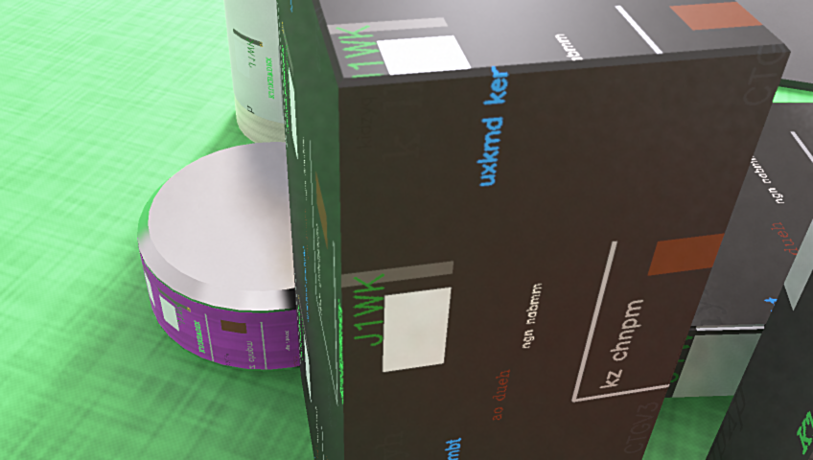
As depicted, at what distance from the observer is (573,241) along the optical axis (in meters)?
0.126

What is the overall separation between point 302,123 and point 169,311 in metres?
0.130

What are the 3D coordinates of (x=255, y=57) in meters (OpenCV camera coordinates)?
(-0.060, -0.068, 0.339)

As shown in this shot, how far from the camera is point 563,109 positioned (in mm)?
110

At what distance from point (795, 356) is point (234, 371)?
164 millimetres

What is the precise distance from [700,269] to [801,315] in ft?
0.221

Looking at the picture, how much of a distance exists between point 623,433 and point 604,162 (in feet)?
0.223

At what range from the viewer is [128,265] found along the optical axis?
1.007 ft

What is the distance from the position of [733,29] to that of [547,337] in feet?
0.181

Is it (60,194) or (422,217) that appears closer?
(422,217)

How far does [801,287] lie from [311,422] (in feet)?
0.433

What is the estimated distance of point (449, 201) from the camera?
116 mm

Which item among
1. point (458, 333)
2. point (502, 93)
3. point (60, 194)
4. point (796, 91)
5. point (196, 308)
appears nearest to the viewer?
point (502, 93)

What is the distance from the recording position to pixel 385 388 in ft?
0.456

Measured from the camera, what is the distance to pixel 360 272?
0.121 metres

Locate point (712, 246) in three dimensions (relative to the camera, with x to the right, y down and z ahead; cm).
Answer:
(4.8, 0.3, 13.4)

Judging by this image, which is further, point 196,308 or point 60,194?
point 60,194

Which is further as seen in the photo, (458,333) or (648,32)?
(458,333)

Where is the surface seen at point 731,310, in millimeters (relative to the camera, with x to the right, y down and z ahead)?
(97, 24, 256)

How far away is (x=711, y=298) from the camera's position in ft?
0.851

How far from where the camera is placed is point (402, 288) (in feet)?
0.410

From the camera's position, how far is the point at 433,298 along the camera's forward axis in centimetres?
12.8

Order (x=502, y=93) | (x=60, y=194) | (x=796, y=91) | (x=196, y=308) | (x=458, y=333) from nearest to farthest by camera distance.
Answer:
(x=502, y=93) < (x=458, y=333) < (x=196, y=308) < (x=60, y=194) < (x=796, y=91)
